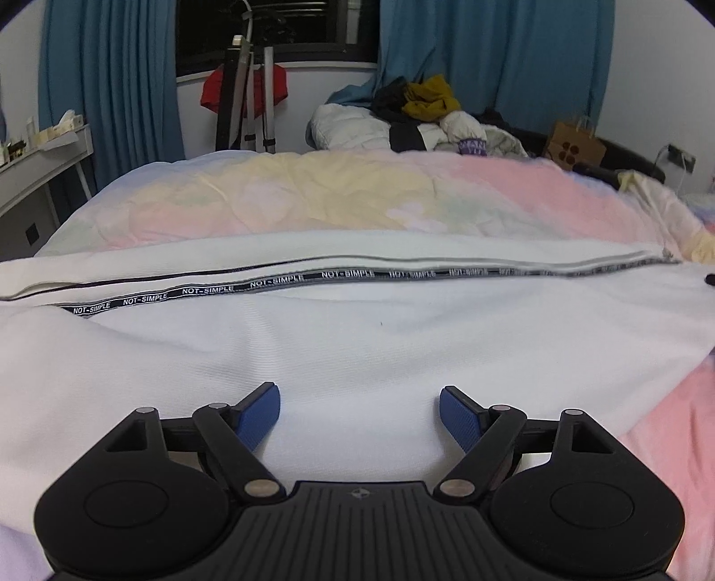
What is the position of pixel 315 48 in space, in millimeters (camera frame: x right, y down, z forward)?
(-237, -1340, 1364)

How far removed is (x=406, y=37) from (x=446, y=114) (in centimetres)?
54.3

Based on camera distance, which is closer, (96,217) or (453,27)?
(96,217)

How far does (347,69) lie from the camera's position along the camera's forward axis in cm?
137.9

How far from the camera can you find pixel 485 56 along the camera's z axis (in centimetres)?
128.8

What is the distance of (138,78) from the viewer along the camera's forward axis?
1.19 m

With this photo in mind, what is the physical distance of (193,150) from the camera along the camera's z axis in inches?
61.22

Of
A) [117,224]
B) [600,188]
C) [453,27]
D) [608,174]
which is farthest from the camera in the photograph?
[453,27]

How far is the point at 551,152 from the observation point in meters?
1.43

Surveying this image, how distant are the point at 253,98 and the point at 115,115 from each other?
92.5 cm

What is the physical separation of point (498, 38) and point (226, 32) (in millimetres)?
1434

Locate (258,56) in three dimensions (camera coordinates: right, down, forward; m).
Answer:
(-0.428, -1.040, 1.070)

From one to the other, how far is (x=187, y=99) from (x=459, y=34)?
143.1cm

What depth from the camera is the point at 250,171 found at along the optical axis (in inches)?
18.59

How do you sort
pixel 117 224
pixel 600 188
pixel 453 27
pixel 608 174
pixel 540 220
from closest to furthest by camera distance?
1. pixel 117 224
2. pixel 540 220
3. pixel 600 188
4. pixel 608 174
5. pixel 453 27

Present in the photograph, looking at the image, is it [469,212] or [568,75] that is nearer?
[469,212]

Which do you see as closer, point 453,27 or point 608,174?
point 608,174

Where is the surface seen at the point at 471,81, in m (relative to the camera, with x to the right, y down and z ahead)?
(0.564, -1.169, 1.392)

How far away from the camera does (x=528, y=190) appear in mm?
537

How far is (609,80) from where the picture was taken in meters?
1.29

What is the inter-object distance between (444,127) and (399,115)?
185mm

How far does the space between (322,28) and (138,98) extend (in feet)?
3.46

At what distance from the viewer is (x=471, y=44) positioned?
4.129 ft
